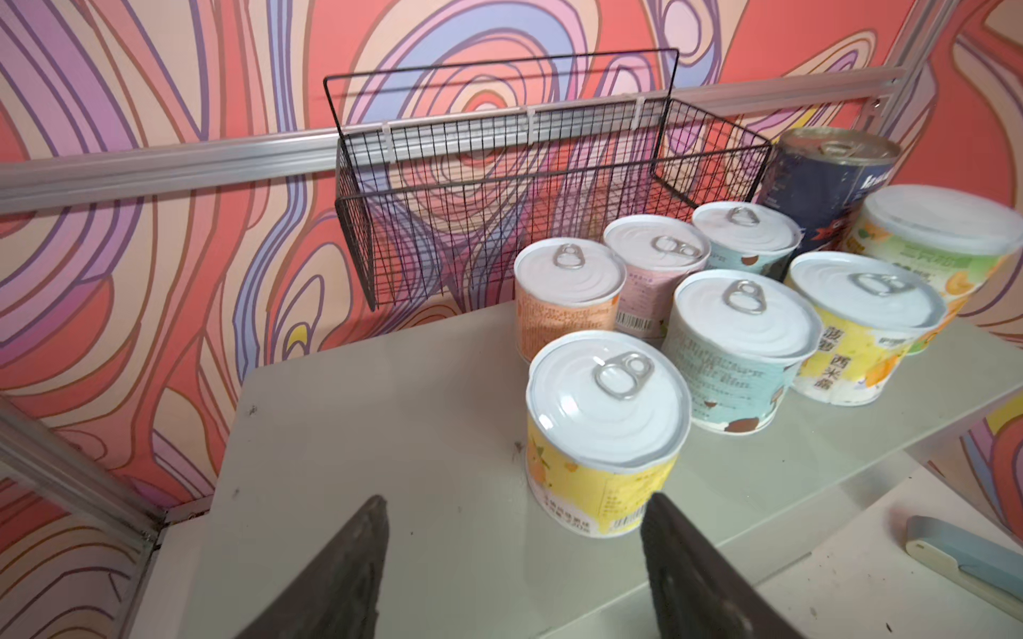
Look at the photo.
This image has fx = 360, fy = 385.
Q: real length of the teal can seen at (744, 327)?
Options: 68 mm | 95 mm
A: 95 mm
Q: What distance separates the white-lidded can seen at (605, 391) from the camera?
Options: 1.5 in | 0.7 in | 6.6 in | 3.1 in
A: 6.6 in
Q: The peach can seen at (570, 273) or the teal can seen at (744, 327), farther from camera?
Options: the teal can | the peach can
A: the peach can
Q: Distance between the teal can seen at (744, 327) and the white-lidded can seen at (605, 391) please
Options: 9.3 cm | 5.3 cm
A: 9.3 cm
